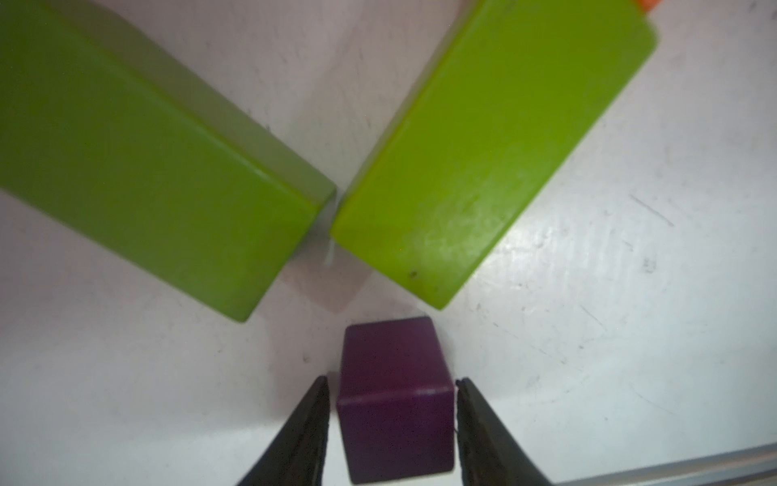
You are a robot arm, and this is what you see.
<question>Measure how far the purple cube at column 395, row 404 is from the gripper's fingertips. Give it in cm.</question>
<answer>2.9 cm.</answer>
